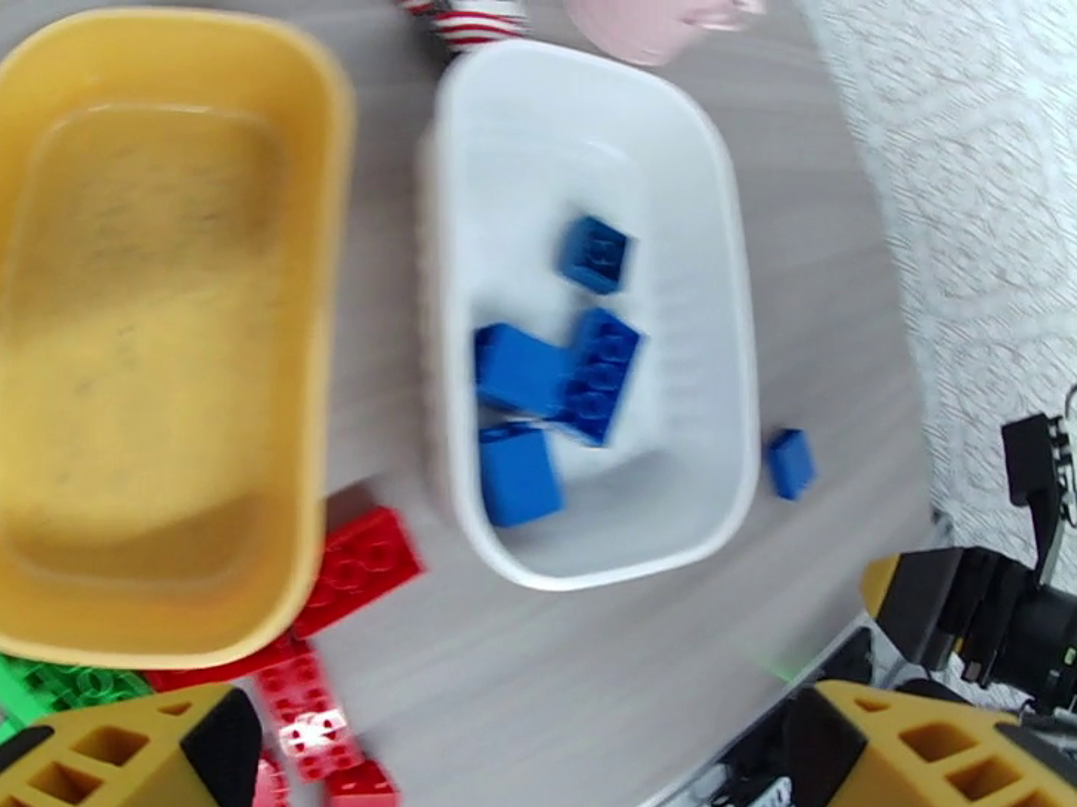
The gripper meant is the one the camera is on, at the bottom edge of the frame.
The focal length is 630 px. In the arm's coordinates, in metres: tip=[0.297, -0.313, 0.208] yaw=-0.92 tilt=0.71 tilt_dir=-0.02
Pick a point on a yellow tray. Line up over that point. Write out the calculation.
Yellow tray: at (113, 295)
Going straight down, the gripper lands at: (296, 565)
Error right in the picture ≈ -0.089 m
Error up in the picture ≈ 0.114 m
Picture right, in the arm's axes = (cos(yaw), sin(yaw)) = (cos(-0.92), sin(-0.92)) = (0.606, -0.796)
Picture up, in the arm's axes = (-sin(yaw), cos(yaw)) = (0.796, 0.606)
Move = error right × picture right + error up × picture up = -0.089 × (0.606, -0.796) + 0.114 × (0.796, 0.606) = (0.037, 0.140) m
Target = tip + move = (0.297, -0.313) + (0.037, 0.140) = (0.334, -0.173) m
Distance to move = √(0.037² + 0.140²) = 0.145 m
Already lined up (within 0.02 m)? 0.145 ≥ 0.02, so no
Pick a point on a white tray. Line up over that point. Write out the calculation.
White tray: at (738, 371)
Going straight down, the gripper lands at: (296, 565)
Error right in the picture ≈ 0.201 m
Error up in the picture ≈ 0.093 m
Picture right, in the arm's axes = (cos(yaw), sin(yaw)) = (cos(-0.92), sin(-0.92)) = (0.606, -0.796)
Picture up, in the arm's axes = (-sin(yaw), cos(yaw)) = (0.796, 0.606)
Move = error right × picture right + error up × picture up = 0.201 × (0.606, -0.796) + 0.093 × (0.796, 0.606) = (0.196, -0.104) m
Target = tip + move = (0.297, -0.313) + (0.196, -0.104) = (0.493, -0.417) m
Distance to move = √(0.196² + (-0.104)²) = 0.222 m
Already lined up (within 0.02 m)? 0.222 ≥ 0.02, so no
